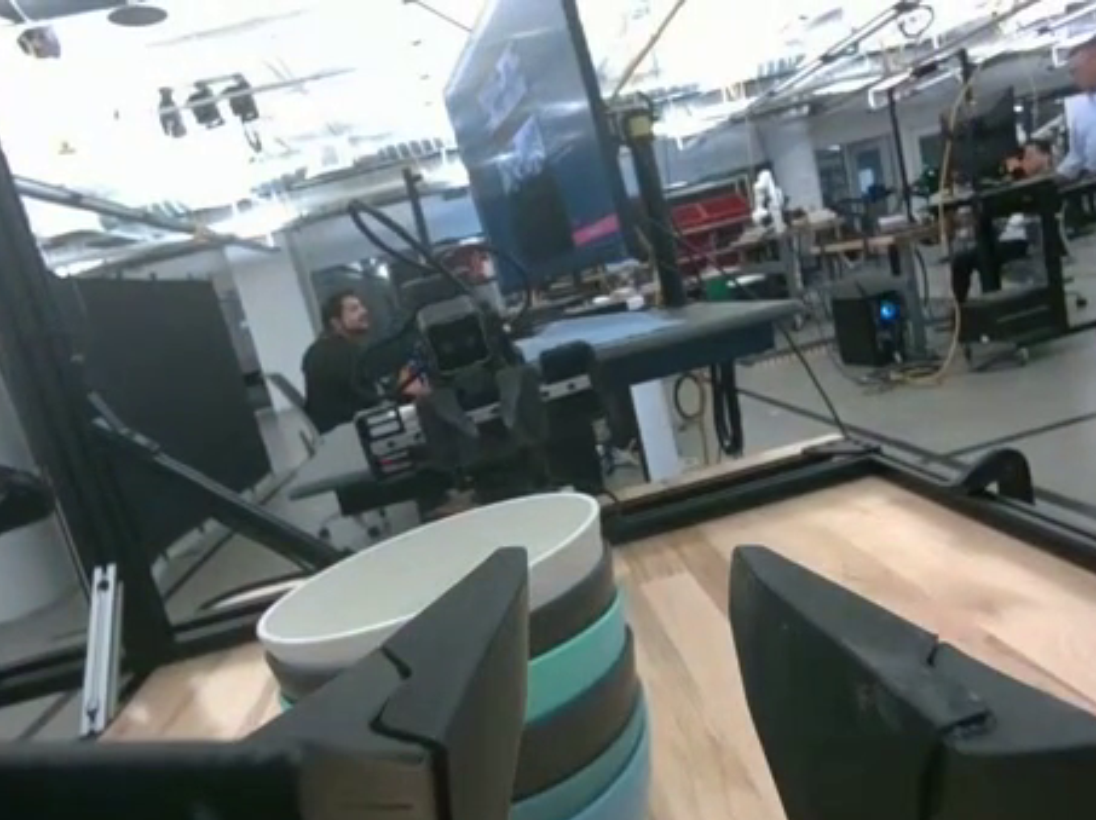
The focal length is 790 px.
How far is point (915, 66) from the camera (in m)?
4.969
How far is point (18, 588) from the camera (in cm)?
389.4
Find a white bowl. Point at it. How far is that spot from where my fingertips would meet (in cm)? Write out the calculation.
Where the fingertips would meet: pixel (631, 574), depth ≈ 10.9 cm
White bowl: pixel (354, 603), depth ≈ 37.4 cm
Forward = object depth - fingertip depth = 37.4 - 10.9 = 26.5 cm
Right of the fingertips ≈ -10.6 cm
Down from the fingertips ≈ 5.9 cm
Total distance = √(forward² + right² + down²) = √(26.5² + (-10.6)² + 5.9²) = 29.1 cm
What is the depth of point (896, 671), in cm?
6.8
